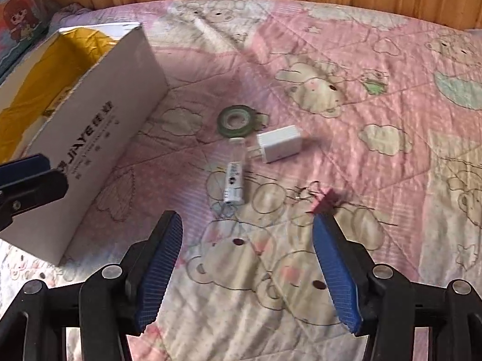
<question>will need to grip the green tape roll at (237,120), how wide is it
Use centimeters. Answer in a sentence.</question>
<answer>To grasp the green tape roll at (237,120), the gripper must open about 5.1 cm.</answer>
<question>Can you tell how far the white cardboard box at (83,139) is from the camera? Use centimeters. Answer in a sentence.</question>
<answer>From where the picture was taken, the white cardboard box at (83,139) is about 28.1 cm away.</answer>
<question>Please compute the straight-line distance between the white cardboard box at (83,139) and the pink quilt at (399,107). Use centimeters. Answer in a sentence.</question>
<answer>The pink quilt at (399,107) lies at a distance from the white cardboard box at (83,139) of about 38.5 cm.</answer>
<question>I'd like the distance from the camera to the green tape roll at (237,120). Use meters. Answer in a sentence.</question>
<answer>The camera sees the green tape roll at (237,120) at a depth of 0.352 m.</answer>
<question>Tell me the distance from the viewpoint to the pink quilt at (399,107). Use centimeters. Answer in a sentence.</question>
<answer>Measured from the camera, the pink quilt at (399,107) is 33.0 cm away.</answer>
